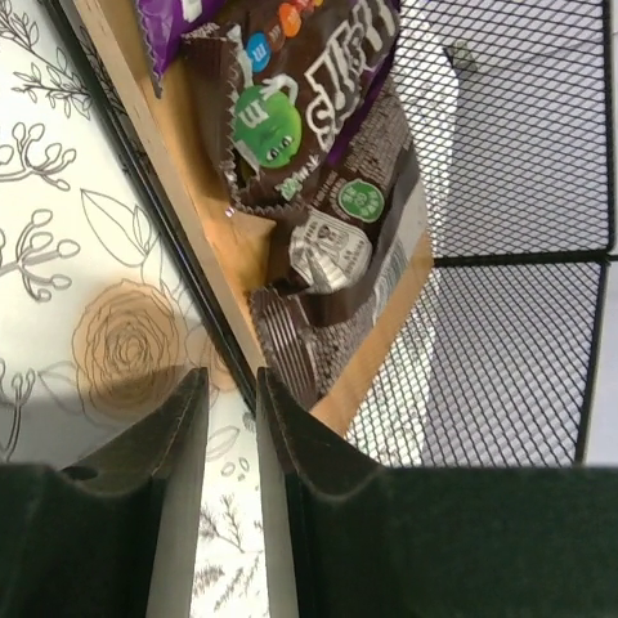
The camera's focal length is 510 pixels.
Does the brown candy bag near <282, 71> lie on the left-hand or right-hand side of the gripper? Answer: right
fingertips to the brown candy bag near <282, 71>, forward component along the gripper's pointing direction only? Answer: 5.1 cm
